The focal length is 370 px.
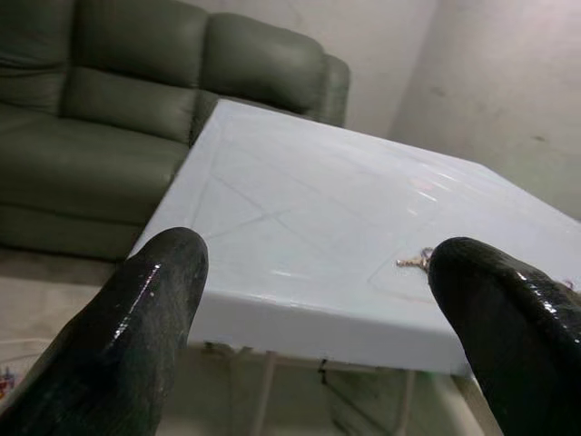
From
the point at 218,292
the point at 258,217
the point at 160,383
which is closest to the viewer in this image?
the point at 160,383

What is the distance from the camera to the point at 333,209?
0.44m

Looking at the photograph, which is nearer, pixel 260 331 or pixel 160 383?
pixel 160 383

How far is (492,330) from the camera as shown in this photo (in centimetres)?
7.6

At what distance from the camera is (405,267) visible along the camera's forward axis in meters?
0.35

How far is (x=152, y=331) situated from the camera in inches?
2.65

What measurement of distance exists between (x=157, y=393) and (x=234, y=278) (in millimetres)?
194

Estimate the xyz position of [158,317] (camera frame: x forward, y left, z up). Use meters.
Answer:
(0.070, 0.026, -0.019)

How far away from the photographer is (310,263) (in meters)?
0.31

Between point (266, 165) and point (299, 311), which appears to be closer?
point (299, 311)

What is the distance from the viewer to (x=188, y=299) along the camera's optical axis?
0.09 m

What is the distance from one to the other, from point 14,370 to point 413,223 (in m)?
0.98

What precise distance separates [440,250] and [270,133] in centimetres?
64.7

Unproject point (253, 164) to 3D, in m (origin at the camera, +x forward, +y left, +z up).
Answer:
(0.514, 0.058, 0.073)

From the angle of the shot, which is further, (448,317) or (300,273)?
(300,273)

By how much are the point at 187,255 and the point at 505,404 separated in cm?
7.4

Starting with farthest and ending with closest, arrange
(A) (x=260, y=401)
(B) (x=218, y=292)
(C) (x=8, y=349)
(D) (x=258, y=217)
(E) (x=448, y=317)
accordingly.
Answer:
(C) (x=8, y=349) → (A) (x=260, y=401) → (D) (x=258, y=217) → (B) (x=218, y=292) → (E) (x=448, y=317)

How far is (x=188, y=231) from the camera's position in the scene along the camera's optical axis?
9.8cm

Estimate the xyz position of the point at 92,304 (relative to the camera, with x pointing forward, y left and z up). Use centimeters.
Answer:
(6.5, 3.6, -1.5)

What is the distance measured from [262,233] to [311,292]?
0.276 feet

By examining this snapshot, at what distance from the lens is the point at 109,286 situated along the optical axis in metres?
0.07

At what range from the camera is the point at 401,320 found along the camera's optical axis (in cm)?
27.2

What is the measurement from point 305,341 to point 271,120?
647mm
